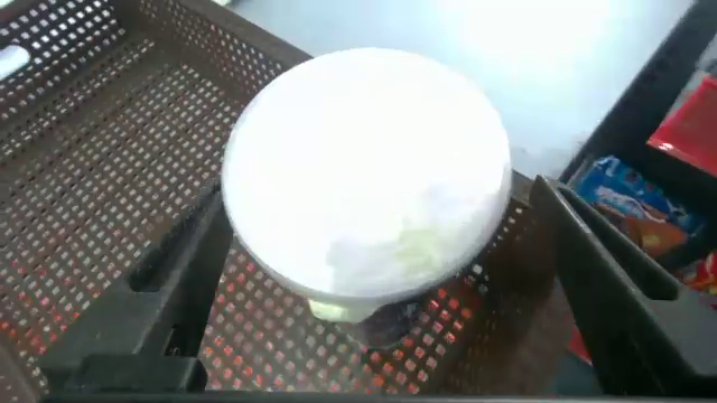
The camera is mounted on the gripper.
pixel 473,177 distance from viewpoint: 10.0 centimeters
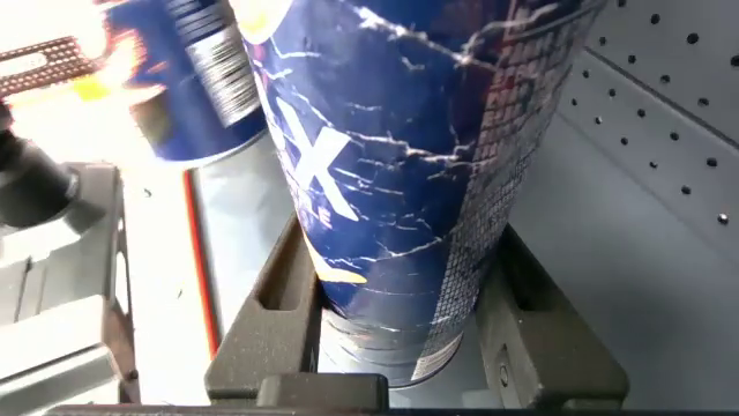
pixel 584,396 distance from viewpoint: 6.8 centimeters
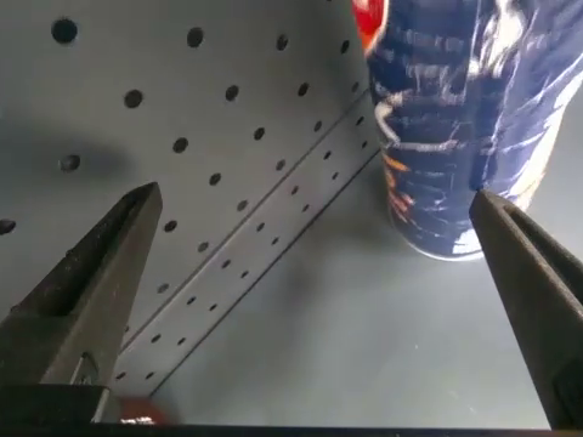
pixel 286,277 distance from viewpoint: 22.5 centimeters
